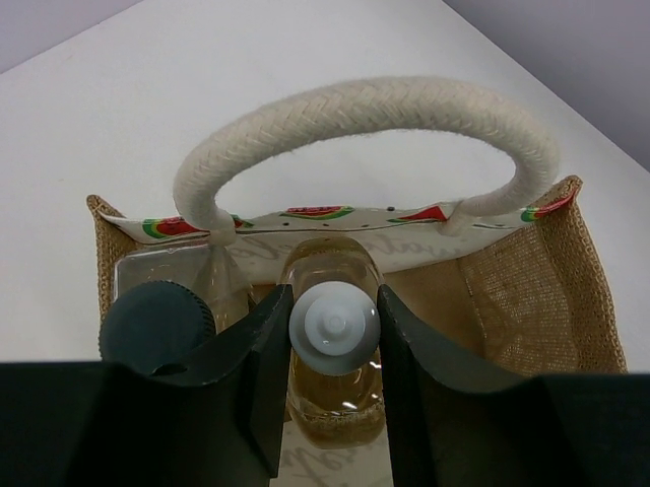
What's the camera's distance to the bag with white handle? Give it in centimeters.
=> 23.6cm.
